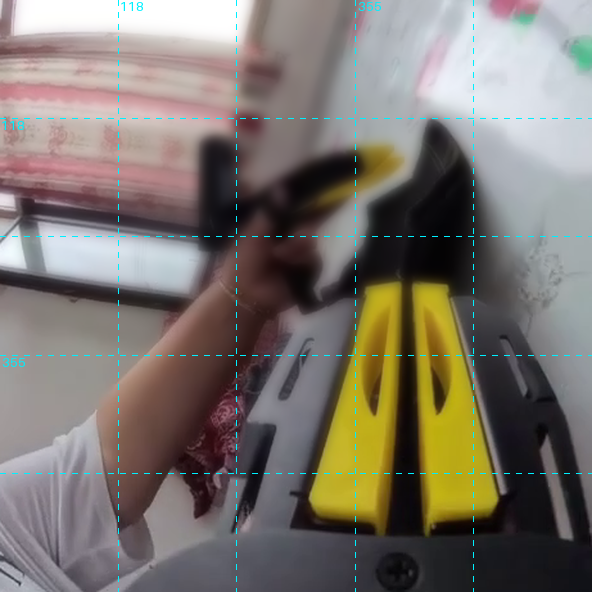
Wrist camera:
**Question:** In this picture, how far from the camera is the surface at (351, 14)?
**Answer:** 4.1 feet

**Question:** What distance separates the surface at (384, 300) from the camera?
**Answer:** 0.4 feet

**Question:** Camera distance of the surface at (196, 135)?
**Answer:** 5.7 feet

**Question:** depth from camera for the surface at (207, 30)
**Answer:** 5.2 feet

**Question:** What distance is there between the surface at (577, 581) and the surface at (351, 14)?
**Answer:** 5.6 feet

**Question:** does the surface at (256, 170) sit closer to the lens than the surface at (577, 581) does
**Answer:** nope

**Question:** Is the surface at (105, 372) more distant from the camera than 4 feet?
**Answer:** yep

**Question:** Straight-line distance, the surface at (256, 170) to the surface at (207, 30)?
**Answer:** 2.6 feet

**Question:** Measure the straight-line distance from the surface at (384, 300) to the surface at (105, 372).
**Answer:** 7.9 feet

